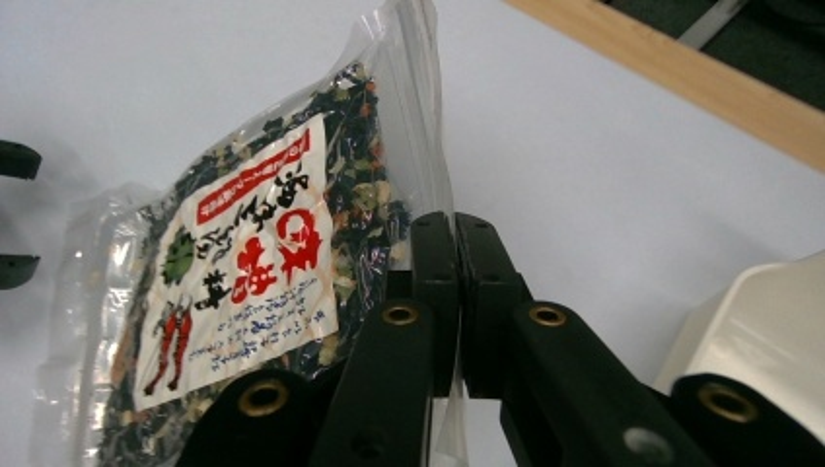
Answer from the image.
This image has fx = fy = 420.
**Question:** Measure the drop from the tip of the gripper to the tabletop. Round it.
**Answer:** around 13 cm

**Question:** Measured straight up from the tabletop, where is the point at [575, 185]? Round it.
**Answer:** around 0 cm

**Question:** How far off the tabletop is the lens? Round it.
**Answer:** around 24 cm

